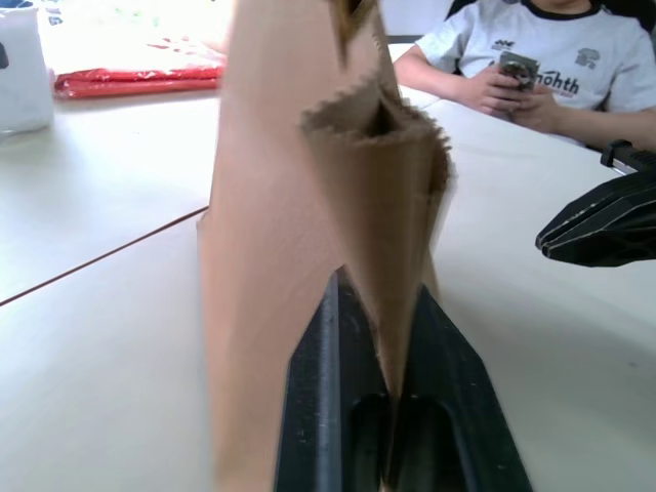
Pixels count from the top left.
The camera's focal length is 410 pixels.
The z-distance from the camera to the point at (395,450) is 6 centimeters.
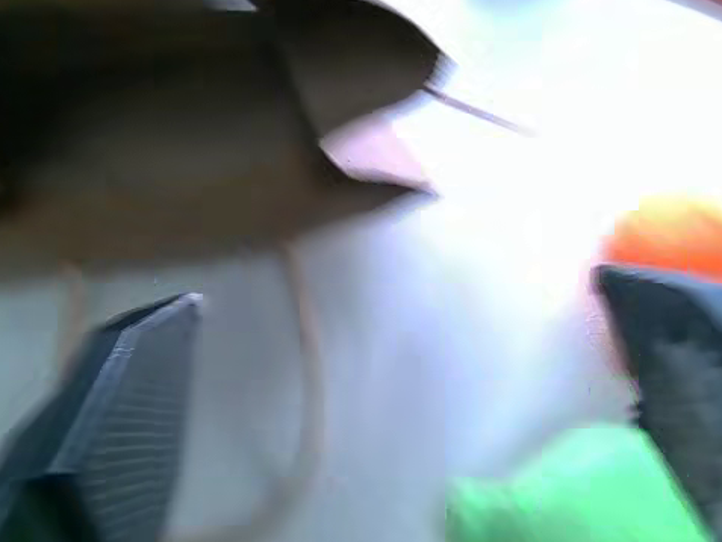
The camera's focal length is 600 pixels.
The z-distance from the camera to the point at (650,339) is 9 centimeters.
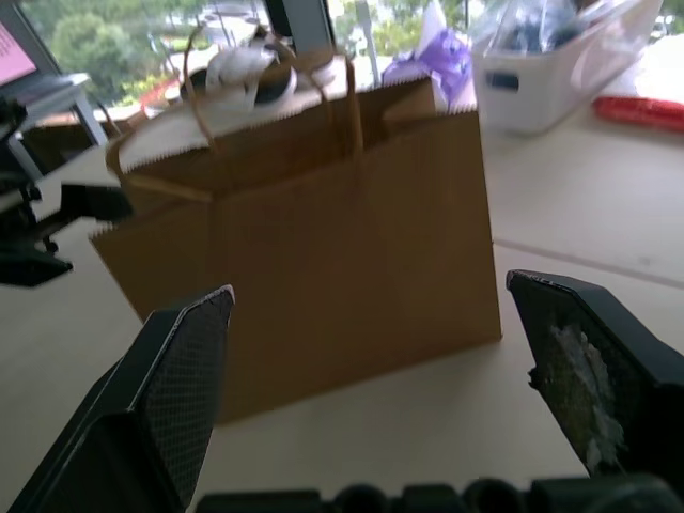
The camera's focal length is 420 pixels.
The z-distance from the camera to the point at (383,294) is 23 centimeters.
